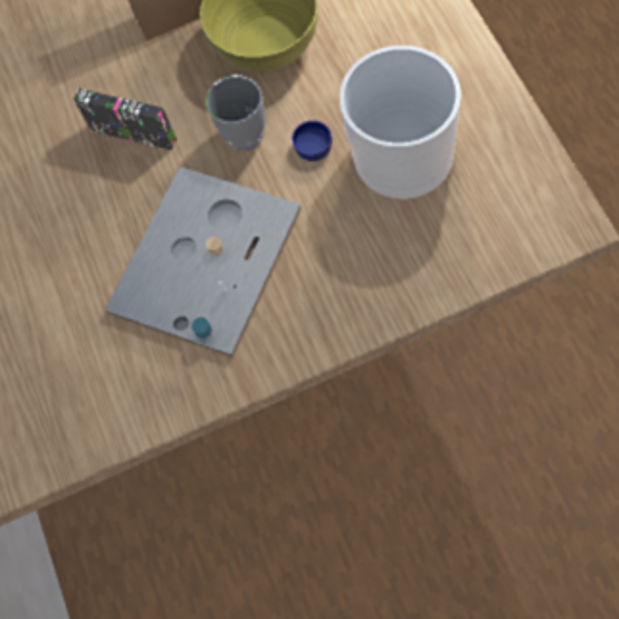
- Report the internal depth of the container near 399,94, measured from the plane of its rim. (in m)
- About 0.126 m
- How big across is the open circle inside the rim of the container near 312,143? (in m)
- About 0.047 m
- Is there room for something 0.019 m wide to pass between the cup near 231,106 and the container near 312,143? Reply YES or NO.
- YES
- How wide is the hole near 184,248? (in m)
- About 0.031 m
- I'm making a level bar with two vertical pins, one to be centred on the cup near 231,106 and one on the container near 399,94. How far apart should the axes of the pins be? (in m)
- About 0.202 m
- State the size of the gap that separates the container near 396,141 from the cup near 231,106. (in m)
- About 0.103 m
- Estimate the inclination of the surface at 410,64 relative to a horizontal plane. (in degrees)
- About 88°
